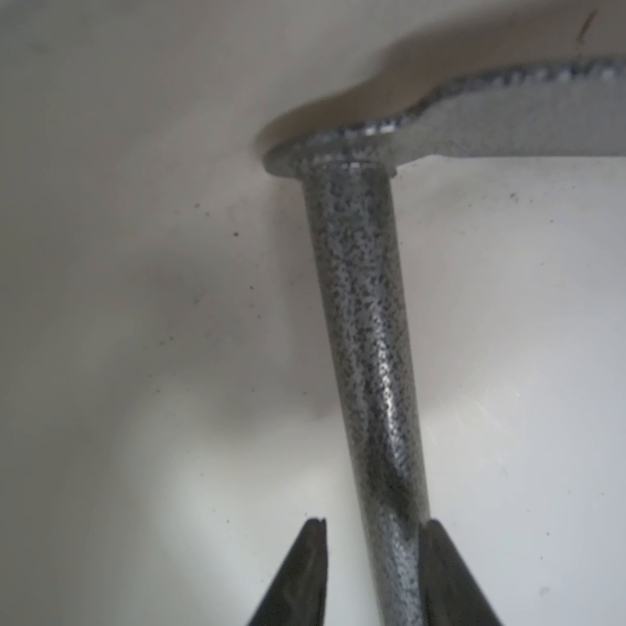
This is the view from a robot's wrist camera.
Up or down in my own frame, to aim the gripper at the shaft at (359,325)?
Up.
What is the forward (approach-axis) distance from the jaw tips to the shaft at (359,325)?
18 mm forward.
